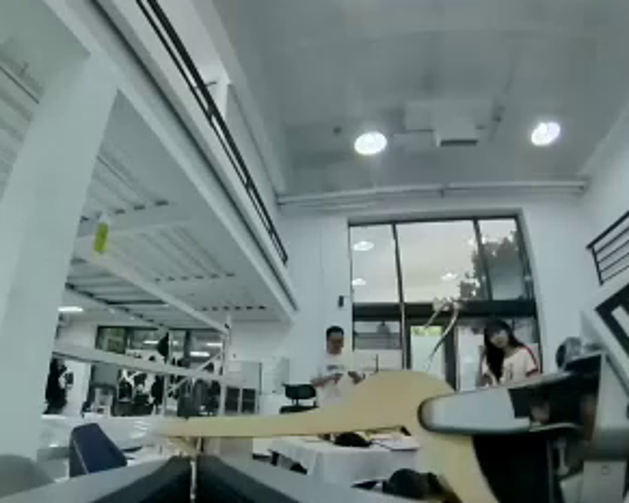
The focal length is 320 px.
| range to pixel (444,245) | 682 centimeters |
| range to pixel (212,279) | 456 centimeters |
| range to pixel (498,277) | 653 centimeters |
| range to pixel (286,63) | 475 centimeters |
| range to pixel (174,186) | 208 centimeters |
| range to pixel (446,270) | 660 centimeters |
